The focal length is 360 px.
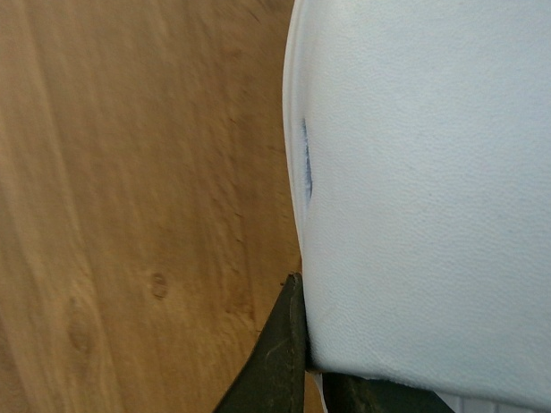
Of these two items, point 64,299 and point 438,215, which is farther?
point 64,299

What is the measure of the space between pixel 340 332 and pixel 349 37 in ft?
0.189

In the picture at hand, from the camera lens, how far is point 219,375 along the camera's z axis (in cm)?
20.4

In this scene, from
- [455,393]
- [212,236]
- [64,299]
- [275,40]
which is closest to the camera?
[455,393]

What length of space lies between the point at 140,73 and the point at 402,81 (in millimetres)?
143

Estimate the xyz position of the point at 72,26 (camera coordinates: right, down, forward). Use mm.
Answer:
(-101, -90, 177)

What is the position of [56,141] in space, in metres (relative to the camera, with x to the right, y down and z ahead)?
(-0.125, -0.037, 0.202)

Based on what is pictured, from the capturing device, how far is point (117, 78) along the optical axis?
6.89 inches

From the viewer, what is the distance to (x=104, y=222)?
205 millimetres

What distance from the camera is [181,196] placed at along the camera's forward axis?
0.179 metres

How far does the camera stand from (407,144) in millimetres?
61

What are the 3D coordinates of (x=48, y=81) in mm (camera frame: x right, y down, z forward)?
(-123, -68, 192)

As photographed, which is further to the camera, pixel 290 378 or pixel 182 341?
pixel 182 341

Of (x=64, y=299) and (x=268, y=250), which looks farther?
(x=64, y=299)

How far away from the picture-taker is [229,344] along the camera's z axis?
0.195 meters

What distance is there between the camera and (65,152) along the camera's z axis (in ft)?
0.662

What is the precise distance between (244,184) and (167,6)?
85mm

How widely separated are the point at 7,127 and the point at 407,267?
9.72 inches

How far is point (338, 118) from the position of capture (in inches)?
2.75

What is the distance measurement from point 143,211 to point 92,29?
0.305ft

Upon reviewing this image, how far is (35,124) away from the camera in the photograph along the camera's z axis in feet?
0.672

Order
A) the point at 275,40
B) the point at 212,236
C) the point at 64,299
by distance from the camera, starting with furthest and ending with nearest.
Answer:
1. the point at 64,299
2. the point at 212,236
3. the point at 275,40
